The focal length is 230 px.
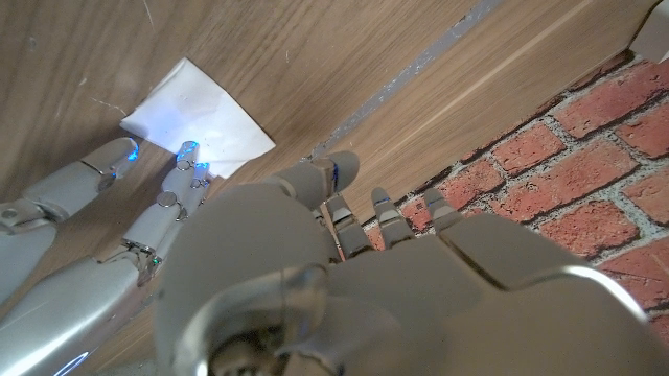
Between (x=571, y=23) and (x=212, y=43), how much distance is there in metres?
0.39

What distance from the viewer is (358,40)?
192 millimetres

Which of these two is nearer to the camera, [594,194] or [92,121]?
[92,121]

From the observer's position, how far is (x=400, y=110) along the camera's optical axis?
0.28m

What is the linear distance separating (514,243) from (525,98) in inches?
16.39

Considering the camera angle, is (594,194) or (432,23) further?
(594,194)

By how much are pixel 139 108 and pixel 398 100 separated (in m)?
0.24

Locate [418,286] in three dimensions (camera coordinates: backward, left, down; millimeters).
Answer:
(-59, -23, 21)

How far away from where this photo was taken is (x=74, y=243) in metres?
0.26

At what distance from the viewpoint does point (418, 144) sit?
34.8 cm

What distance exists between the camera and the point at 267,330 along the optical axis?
0.05m

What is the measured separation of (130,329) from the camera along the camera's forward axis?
498mm

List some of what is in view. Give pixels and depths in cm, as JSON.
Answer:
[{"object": "label", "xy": [200, 120], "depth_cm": 19.5}, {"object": "brick wall", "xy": [585, 178], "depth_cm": 34.7}]

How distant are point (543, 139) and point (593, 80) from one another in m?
0.11

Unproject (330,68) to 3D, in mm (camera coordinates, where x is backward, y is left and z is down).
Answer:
(-203, -1, -101)

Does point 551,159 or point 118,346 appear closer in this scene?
point 551,159

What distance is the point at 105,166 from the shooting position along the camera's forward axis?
15.1 cm

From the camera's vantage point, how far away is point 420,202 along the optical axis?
46.6cm
